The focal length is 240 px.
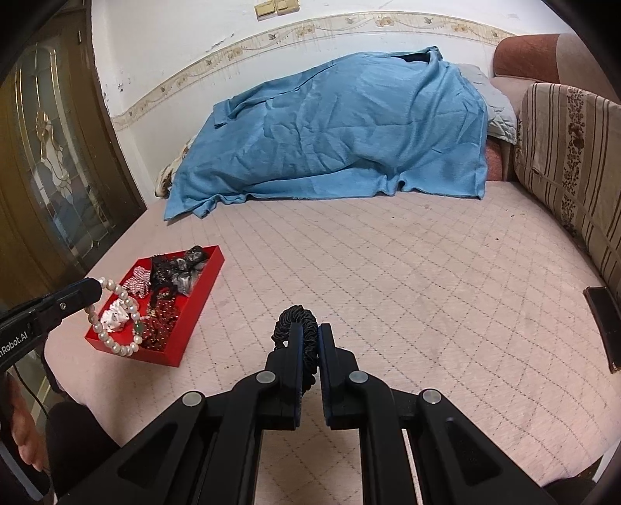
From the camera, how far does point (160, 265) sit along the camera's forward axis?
15.76 inches

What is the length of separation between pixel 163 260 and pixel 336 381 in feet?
1.492

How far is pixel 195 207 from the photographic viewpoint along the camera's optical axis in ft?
2.133

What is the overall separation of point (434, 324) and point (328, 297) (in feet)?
0.473

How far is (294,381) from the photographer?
7.6cm

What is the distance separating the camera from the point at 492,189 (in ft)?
1.485

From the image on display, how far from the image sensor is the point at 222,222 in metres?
0.581

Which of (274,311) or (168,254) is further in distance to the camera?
(168,254)

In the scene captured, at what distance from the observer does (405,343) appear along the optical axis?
0.785 feet

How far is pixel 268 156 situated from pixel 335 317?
0.480 meters

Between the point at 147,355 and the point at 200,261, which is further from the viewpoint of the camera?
the point at 200,261

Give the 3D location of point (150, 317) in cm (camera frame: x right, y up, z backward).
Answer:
(-26.7, -8.4, -33.7)

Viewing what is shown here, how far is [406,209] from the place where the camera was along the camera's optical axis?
1.475 ft

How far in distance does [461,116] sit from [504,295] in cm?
45.7

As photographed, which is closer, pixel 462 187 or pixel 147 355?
pixel 147 355

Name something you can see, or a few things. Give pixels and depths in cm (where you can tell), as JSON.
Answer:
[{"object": "red tray", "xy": [183, 327], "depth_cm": 29.1}, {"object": "black beaded bracelet", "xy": [296, 324]}]

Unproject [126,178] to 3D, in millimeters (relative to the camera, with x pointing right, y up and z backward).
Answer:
(-1013, 507, -986)

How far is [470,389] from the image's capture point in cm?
17.4
